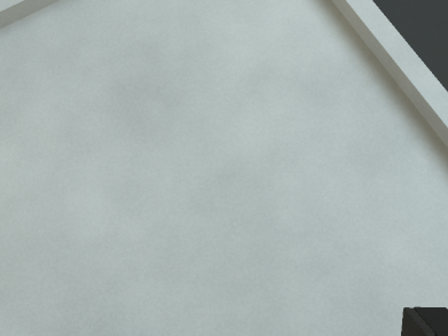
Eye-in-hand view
Checking: how far is pixel <408, 76> from my camera right now?
A. 0.205 m
B. 0.063 m
C. 0.114 m
A. 0.205 m
The tray near <183, 186> is less than 0.42 m from camera, true?
A. No
B. Yes
B. Yes
camera to pixel <413, 89> distance pls
A. 0.603 m
B. 0.205 m
C. 0.352 m
D. 0.120 m
B. 0.205 m
distance from camera to pixel <339, 276>?
A. 0.189 m
B. 0.379 m
C. 0.761 m
D. 0.094 m
A. 0.189 m
How distant is the tray near <183, 186> from pixel <413, 89>?
A. 0.040 m
B. 0.359 m
C. 0.173 m
D. 0.083 m
D. 0.083 m
